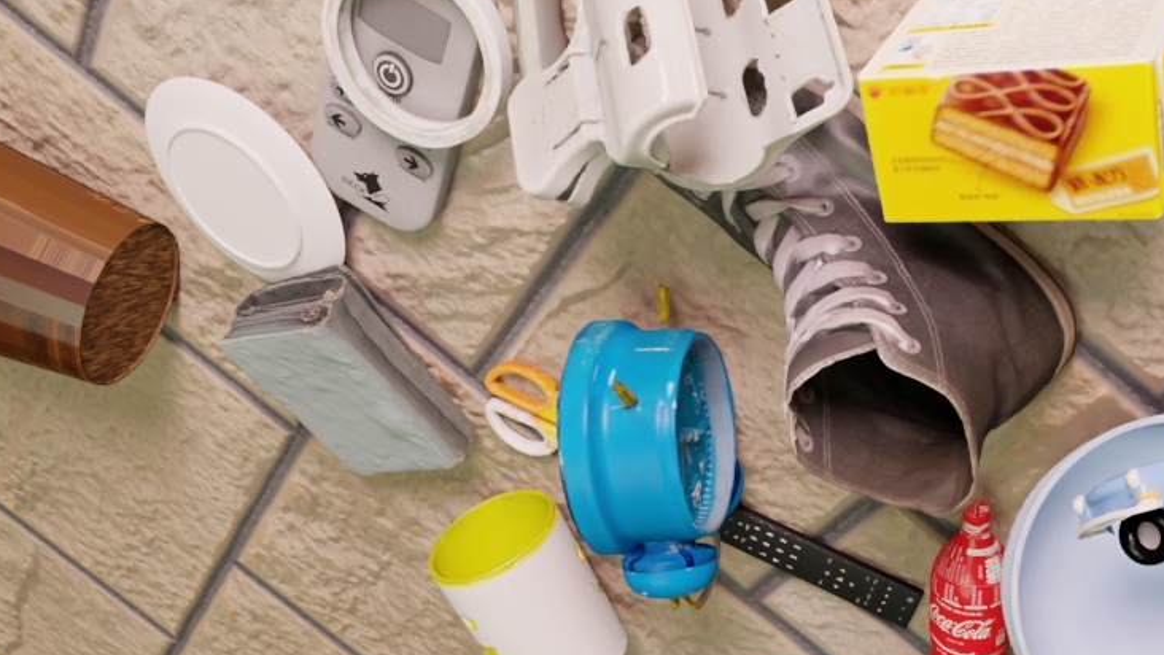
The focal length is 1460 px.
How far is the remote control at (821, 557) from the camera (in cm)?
79.8
